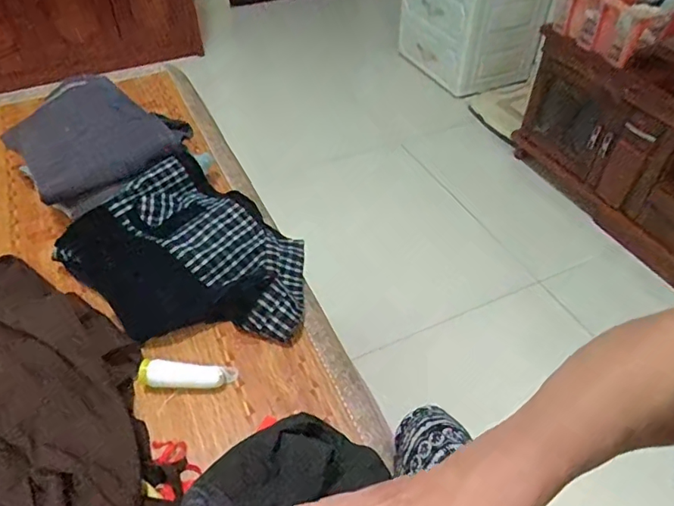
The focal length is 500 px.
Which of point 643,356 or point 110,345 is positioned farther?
point 110,345

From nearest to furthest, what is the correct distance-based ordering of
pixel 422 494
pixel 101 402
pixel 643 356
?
pixel 422 494
pixel 643 356
pixel 101 402

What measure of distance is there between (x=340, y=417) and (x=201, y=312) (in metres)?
0.291

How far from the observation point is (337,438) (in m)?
0.629

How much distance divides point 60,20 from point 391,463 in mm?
1895

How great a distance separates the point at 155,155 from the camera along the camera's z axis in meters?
0.933

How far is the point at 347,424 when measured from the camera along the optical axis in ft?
2.364

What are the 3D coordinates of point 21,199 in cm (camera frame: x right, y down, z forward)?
(-64.2, -10.9, 102.6)

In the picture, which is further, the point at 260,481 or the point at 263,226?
the point at 263,226

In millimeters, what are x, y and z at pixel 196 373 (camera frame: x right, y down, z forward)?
(-205, 177, 737)

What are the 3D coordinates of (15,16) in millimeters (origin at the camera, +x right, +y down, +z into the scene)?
(-1131, -833, 1773)

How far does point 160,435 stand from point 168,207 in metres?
0.410

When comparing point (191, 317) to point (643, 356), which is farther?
point (191, 317)

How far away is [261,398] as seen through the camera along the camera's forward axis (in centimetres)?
74.2

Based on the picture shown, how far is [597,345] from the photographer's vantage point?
1.160ft

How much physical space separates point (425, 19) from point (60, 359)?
1.829 metres

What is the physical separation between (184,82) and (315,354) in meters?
0.911

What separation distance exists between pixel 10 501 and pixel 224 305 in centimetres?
38.1

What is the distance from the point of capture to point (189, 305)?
2.752 feet

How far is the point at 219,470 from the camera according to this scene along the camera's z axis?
1.948 feet

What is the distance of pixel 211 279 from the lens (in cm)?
83.1

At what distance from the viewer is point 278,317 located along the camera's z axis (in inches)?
31.20

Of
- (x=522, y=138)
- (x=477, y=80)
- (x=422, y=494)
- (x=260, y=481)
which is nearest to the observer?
(x=422, y=494)
